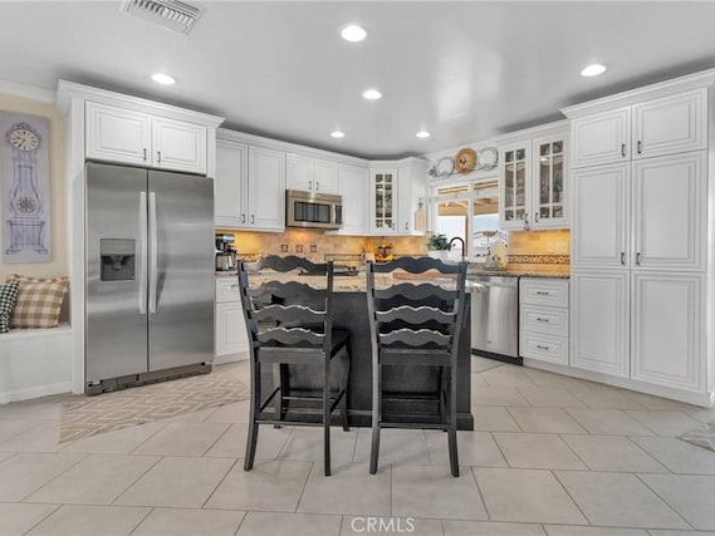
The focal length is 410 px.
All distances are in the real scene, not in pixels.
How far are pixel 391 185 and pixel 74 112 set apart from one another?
3.72 metres

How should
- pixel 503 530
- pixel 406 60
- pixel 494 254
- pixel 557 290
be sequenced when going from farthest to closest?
pixel 494 254
pixel 557 290
pixel 406 60
pixel 503 530

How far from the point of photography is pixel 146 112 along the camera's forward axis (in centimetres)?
355

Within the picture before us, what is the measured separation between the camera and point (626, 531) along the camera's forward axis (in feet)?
5.33

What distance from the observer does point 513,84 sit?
336cm

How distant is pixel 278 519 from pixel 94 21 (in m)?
2.97

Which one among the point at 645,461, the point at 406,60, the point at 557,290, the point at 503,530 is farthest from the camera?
the point at 557,290

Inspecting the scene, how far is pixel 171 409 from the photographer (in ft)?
9.83

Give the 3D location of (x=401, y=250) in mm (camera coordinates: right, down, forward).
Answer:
(674, -269, 6163)

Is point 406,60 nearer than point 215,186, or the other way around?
point 406,60

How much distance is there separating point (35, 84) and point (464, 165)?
14.5 ft

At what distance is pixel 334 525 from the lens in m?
1.69

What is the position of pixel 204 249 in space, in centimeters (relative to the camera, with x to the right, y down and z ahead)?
(-143, -18, 381)

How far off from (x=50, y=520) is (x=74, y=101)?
296 cm

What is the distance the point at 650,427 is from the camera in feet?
8.61

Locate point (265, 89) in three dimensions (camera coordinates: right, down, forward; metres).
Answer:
(-0.79, -1.54, 3.52)

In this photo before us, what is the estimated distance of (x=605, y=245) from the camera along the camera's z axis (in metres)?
3.48

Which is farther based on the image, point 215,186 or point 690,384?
point 215,186

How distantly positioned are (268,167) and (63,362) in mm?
2750

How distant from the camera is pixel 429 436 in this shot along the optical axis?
8.33 feet

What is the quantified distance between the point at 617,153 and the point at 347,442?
3166 millimetres

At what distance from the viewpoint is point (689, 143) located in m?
2.99

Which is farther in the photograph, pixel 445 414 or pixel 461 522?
pixel 445 414
